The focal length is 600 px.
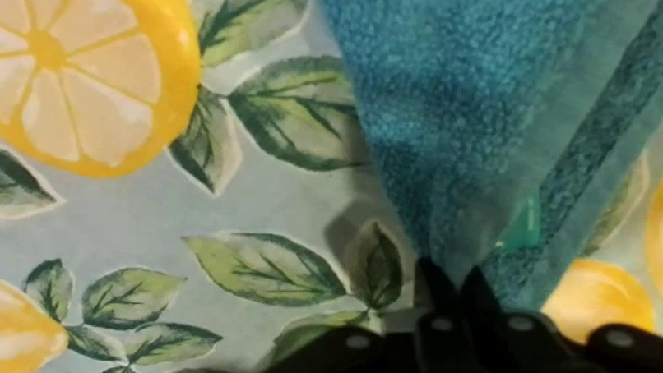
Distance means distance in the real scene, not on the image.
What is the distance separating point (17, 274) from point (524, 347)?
17.4cm

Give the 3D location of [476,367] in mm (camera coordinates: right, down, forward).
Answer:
(25, 32, 102)

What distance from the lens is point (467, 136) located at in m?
0.17

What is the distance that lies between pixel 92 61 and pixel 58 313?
0.332 feet

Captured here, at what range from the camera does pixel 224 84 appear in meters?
0.17

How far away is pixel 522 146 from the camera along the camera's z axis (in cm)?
16.7

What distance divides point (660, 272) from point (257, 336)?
14.5 cm

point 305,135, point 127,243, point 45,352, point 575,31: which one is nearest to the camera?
point 575,31

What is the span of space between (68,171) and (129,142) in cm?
2.3

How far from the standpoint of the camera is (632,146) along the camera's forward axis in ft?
0.57

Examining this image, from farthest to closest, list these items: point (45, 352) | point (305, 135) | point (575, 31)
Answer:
point (45, 352), point (305, 135), point (575, 31)

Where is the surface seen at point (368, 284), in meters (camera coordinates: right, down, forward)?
(0.013, 0.035, 0.211)

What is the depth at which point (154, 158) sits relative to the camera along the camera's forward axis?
0.609 feet

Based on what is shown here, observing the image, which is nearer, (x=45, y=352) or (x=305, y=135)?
(x=305, y=135)

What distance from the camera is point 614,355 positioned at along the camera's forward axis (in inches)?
4.45

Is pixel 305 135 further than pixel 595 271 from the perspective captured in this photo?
No

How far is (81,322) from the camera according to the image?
0.22 meters

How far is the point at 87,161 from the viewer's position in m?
0.19

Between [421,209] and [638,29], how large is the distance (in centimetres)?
7.4

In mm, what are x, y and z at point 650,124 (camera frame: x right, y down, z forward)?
(90, -17, 170)

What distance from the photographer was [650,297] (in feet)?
0.68

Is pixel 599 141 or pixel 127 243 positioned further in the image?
pixel 127 243

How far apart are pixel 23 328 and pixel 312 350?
0.511ft
